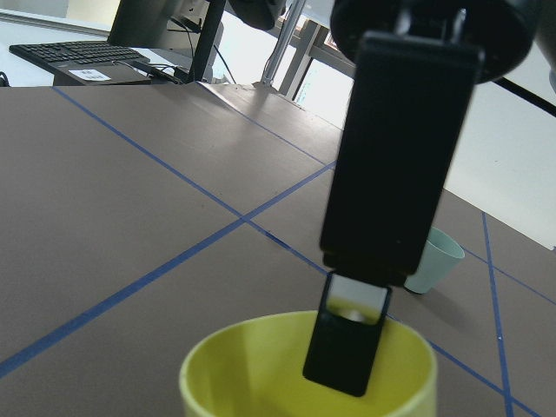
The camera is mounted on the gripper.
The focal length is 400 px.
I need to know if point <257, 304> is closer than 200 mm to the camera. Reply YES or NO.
NO

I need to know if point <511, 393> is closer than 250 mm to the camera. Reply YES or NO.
NO

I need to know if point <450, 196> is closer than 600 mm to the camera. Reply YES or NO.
NO

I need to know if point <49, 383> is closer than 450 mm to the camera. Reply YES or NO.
YES

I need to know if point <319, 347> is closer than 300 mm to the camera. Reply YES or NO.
YES

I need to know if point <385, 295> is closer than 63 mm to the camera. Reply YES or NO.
NO

